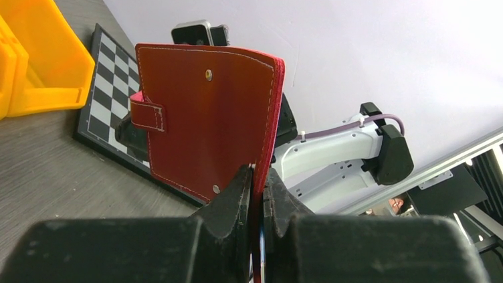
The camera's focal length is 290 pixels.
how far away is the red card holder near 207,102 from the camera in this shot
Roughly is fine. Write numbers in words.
Sixteen centimetres

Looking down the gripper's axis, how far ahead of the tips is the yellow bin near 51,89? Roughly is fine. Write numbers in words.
Eighteen centimetres

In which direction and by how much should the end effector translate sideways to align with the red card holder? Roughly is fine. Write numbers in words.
Left three centimetres

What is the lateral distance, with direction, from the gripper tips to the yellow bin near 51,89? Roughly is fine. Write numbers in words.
Left twenty-five centimetres

